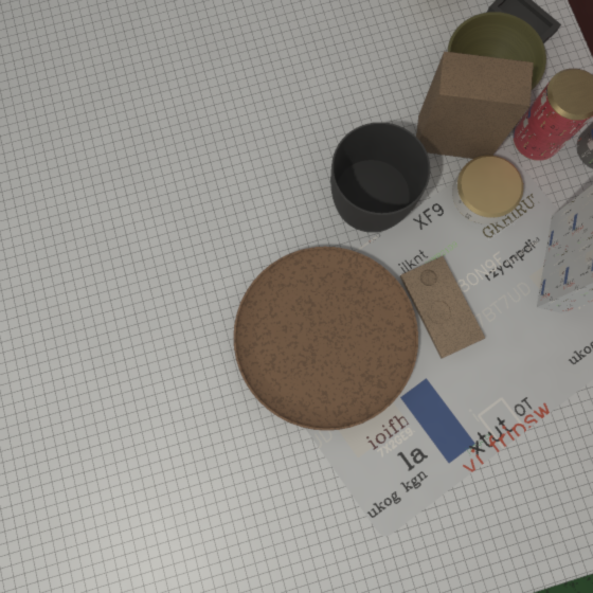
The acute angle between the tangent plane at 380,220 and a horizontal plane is 88°.
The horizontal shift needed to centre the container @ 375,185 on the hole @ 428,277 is 0.134 m.
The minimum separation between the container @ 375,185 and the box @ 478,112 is 0.029 m.
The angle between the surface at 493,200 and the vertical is 90°.
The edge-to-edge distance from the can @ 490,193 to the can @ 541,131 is 0.036 m.
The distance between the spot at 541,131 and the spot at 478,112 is 0.107 m.
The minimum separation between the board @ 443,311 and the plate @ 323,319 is 0.009 m.
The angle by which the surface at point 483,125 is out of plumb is 0°.
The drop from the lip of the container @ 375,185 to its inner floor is 0.090 m.
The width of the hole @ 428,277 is 0.022 m.
